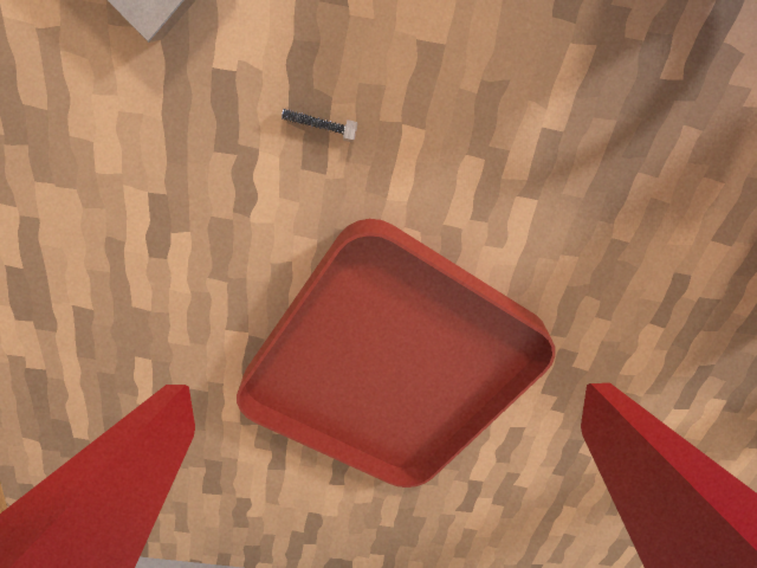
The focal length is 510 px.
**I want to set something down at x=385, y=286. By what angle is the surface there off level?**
about 0°

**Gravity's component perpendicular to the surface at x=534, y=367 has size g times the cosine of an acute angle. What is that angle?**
about 88°

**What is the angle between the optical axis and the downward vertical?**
about 30°

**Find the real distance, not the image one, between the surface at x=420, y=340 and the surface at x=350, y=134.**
about 139 mm

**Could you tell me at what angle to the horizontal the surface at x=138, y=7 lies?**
about 0°

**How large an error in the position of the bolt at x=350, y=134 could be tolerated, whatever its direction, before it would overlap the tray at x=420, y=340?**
about 45 mm

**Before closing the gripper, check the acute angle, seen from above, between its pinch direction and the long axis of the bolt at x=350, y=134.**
about 15°

